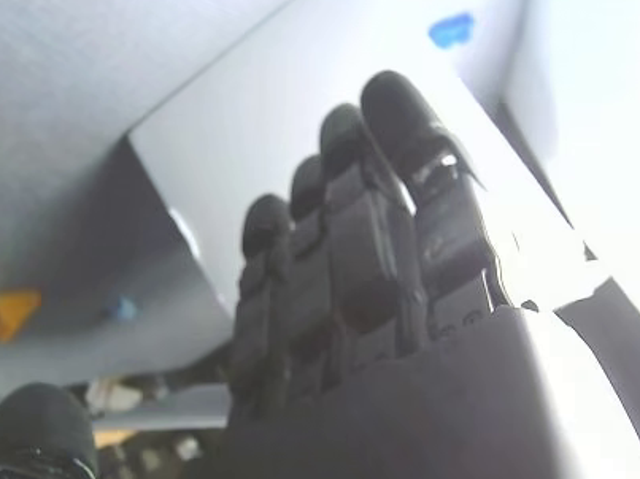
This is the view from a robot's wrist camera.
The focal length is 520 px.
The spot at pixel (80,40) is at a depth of 20.7 centimetres.
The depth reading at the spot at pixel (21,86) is 20.8 centimetres.
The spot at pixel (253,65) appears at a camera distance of 25.6 centimetres.
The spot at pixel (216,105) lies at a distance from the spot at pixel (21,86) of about 8.5 centimetres.
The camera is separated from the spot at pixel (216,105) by 25.7 centimetres.
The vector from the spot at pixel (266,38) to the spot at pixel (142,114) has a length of 7.1 centimetres.
